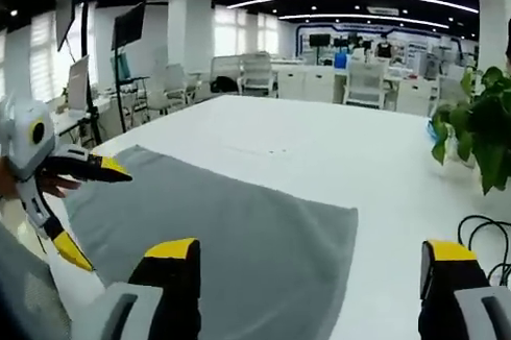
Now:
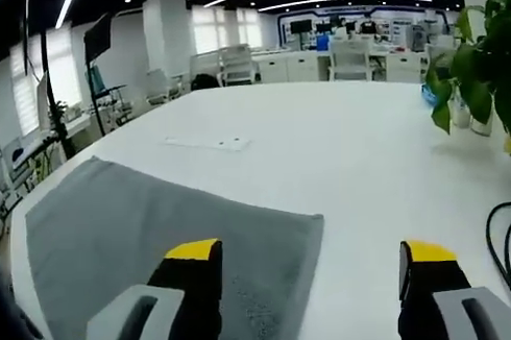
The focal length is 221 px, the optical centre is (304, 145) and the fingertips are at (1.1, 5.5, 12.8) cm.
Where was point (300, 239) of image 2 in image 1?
[342, 224]
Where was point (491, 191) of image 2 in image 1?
[466, 207]
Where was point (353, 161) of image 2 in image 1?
[373, 177]
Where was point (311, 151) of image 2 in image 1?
[343, 166]
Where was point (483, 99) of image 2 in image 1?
[468, 144]
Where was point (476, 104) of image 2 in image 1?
[462, 147]
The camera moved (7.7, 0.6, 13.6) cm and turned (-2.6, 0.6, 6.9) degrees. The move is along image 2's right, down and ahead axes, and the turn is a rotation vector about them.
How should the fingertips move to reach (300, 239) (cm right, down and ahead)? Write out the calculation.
Match in image 1: (342, 224)
Lens distortion: too large to triangulate
Depth ≈ 21.3 cm
Right of the camera ≈ -0.5 cm
Down from the camera ≈ 9.7 cm
From the fingertips = (right, down, depth) − fingertips = (-0.5, 9.7, 21.3) − (1.1, 5.5, 12.8) = (-1.6, 4.2, 8.5) cm
Between the fingers? no
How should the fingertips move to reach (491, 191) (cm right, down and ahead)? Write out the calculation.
Match in image 1: (466, 207)
Lens distortion: noticeable, but triangulation still works here
With the camera's turn undone = (466, 207) rotated by (2.6, -0.6, -6.9) degrees = (467, 177)
Parallax in x = 467 − 491 = -24 px
Pixels from centre = 467 − 304 = 163 px
Depth = (focal length × move right − pixels from centre × move ahead) ÷ parallax = (221 × 7.7 − 163 × 13.6) ÷ (-24) = (1701.7 − 2216.8) ÷ (-24) = -515.1 ÷ (-24) = 21.5 cm
Right of the camera ≈ 25.4 cm
Down from the camera ≈ 6.2 cm
From the fingertips = (right, down, depth) − fingertips = (25.4, 6.2, 21.5) − (1.1, 5.5, 12.8) = (24.3, 0.7, 8.7) cm
Between the fingers? no
